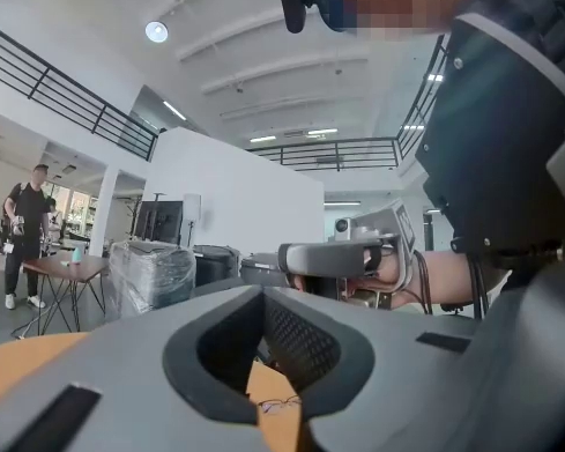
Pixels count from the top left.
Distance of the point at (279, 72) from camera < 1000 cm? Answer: Yes.
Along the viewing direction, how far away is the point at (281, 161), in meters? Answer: 5.27 m.
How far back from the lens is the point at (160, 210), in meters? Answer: 3.06 m.
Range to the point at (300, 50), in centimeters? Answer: 389 cm.
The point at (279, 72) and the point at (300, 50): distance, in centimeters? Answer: 110 cm.
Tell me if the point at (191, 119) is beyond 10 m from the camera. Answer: No.
